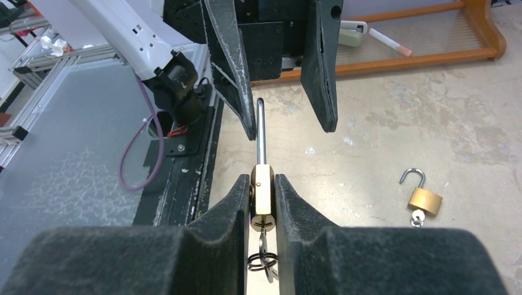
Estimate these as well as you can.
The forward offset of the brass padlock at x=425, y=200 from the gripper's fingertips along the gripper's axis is 99 millimetres.
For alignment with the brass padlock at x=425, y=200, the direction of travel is right.
